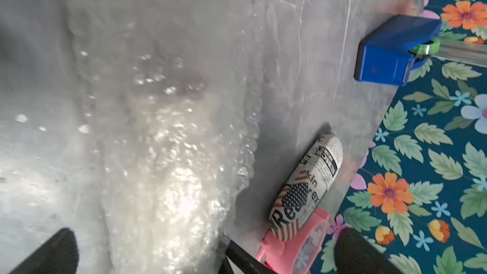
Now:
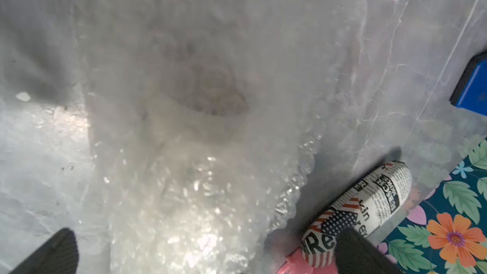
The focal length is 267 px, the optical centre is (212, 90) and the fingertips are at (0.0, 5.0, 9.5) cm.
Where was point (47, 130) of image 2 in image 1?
[42, 146]
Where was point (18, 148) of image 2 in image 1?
[18, 166]
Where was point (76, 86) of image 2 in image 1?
[66, 104]
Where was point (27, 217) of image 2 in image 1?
[26, 235]
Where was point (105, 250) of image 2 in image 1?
[101, 259]
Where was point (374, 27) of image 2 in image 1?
[283, 28]
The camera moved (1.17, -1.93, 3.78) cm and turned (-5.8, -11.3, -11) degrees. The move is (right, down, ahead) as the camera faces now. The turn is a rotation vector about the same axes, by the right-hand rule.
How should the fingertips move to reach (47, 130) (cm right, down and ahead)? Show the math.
In image 1: (42, 146)
Lens distortion: small
With the camera's turn undone = (42, 146) rotated by (5.8, 11.3, 11) degrees = (105, 89)
Shift in x = 105 − 47 = 58 px
Pixels from centre = 105 − 212 = -107 px
Depth = (focal length × move right − pixels from centre × move ahead) / shift = (267 × 1.17 − (-107) × 3.78) / 58 = (312.39 − (-404.46)) / 58 = 716.85 / 58 = 12.4 cm
Right of the camera = (x − centre x) × depth / focal length = (47 − 212) × 12.4 / 267 = -7.7 cm
Down from the camera = (y − centre y) × depth / focal length = (130 − 90) × 12.4 / 267 = 1.9 cm
From the fingertips = (right, down, depth) − fingertips = (-7.7, 1.9, 12.4) − (0.0, 5.0, 9.5) = (-7.7, -3.1, 2.9) cm
Would the fingertips close on that exact spot? no
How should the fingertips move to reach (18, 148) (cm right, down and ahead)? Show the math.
In image 1: (18, 166)
Lens distortion: small
With the camera's turn undone = (18, 166) rotated by (5.8, 11.3, 11) degrees = (84, 102)
Shift in x = 84 − 18 = 66 px
Pixels from centre = 84 − 212 = -128 px
Depth = (focal length × move right − pixels from centre × move ahead) / shift = (267 × 1.17 − (-128) × 3.78) / 66 = (312.39 − (-483.84)) / 66 = 796.23 / 66 = 12.1 cm
Right of the camera ≈ -8.8 cm
Down from the camera ≈ 2.4 cm
From the fingertips = (right, down, depth) − fingertips = (-8.8, 2.4, 12.1) − (0.0, 5.0, 9.5) = (-8.8, -2.6, 2.6) cm
Would the fingertips close on that exact spot? no
